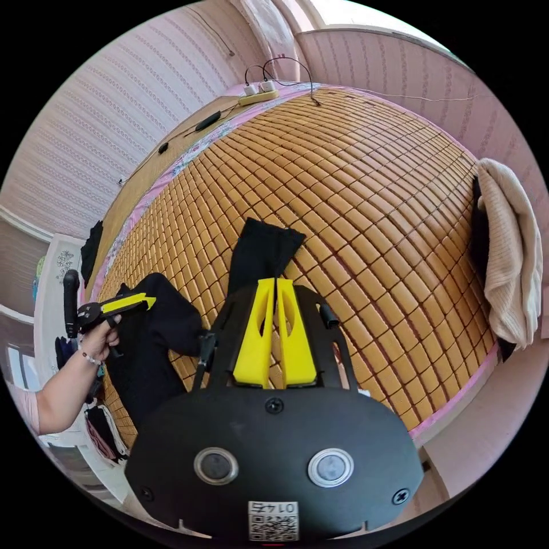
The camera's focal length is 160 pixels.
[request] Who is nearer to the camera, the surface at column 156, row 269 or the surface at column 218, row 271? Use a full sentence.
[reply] Out of the surface at column 156, row 269 and the surface at column 218, row 271, closest to the camera is the surface at column 218, row 271.
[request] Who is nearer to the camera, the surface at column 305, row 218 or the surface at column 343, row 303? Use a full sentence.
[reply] Out of the surface at column 305, row 218 and the surface at column 343, row 303, closest to the camera is the surface at column 343, row 303.
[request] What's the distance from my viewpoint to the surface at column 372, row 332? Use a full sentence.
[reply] The range from the camera to the surface at column 372, row 332 is 196 mm.
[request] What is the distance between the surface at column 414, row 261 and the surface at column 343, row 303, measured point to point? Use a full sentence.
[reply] From the surface at column 414, row 261 to the surface at column 343, row 303 it is 137 mm.
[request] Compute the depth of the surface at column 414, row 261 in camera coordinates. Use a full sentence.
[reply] The surface at column 414, row 261 is at a depth of 195 mm.
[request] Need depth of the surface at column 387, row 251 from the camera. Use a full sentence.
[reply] The surface at column 387, row 251 appears at a camera distance of 213 mm.
